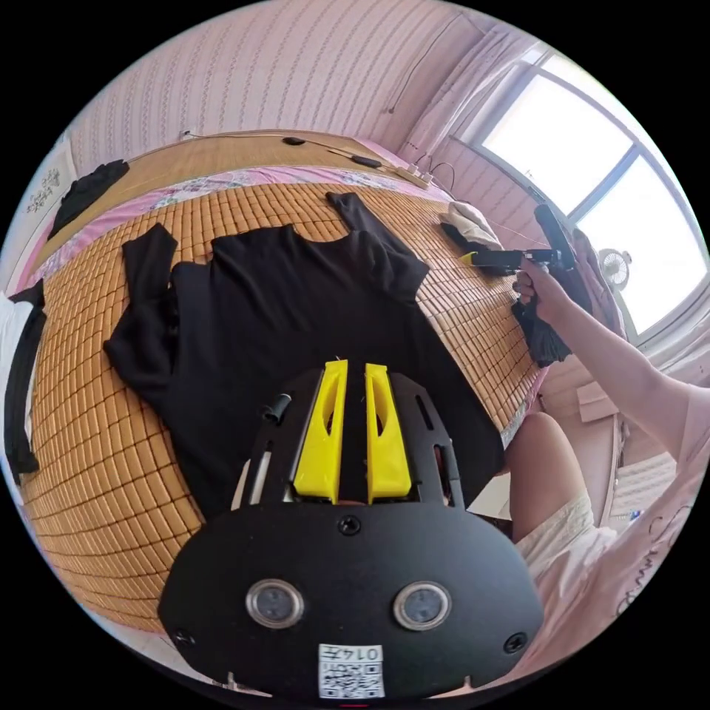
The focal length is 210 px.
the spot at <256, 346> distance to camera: 11 in
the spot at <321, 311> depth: 14 in
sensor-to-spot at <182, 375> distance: 9 in
